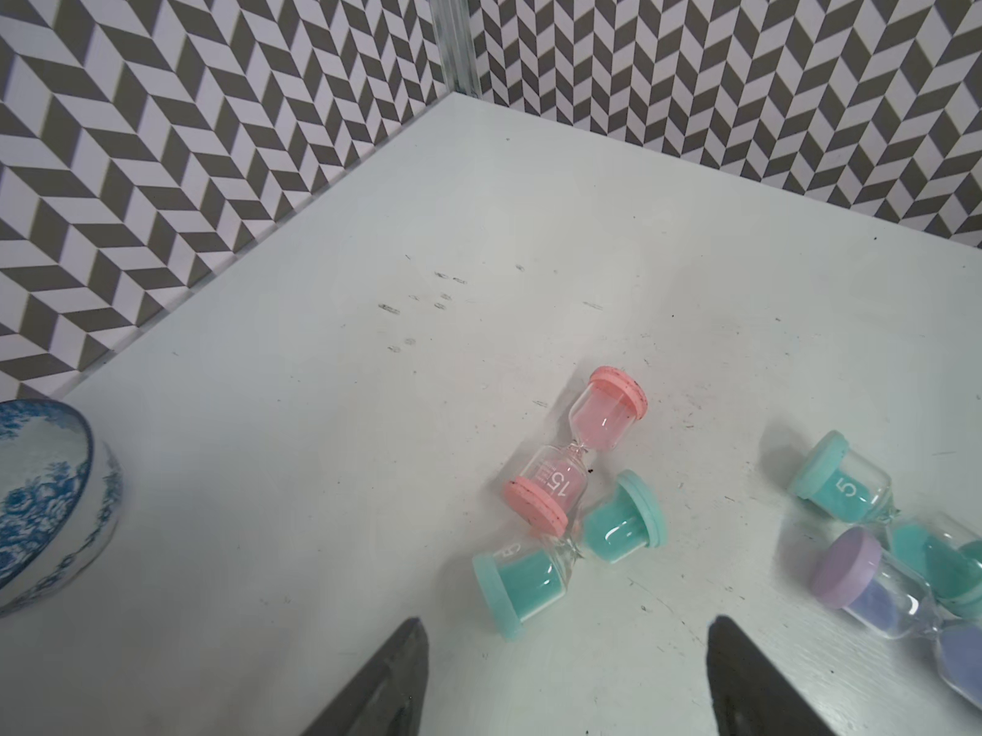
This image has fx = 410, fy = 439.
A person stands opposite the camera, facing it. Is 'reach left from the lilac cap at (x=847, y=568)' the right advice for getting the pink cap at (x=614, y=376)?

No

When handing tools across in bottom-to-top image order, which of the pink cap at (x=614, y=376) or the lilac cap at (x=847, y=568) passes over first?

The lilac cap

To separate the pink cap at (x=614, y=376) from the gripper, is it good advice to move the pink cap at (x=614, y=376) toward the camera image's right?

Yes

